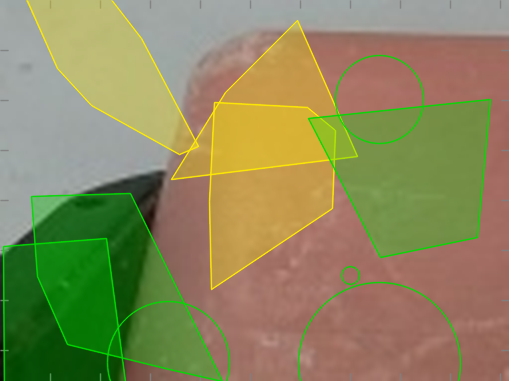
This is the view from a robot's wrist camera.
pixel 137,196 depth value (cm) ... 9.3
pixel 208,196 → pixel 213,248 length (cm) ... 0.6
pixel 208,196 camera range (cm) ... 8.3
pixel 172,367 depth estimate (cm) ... 7.4
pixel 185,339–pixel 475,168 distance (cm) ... 3.0
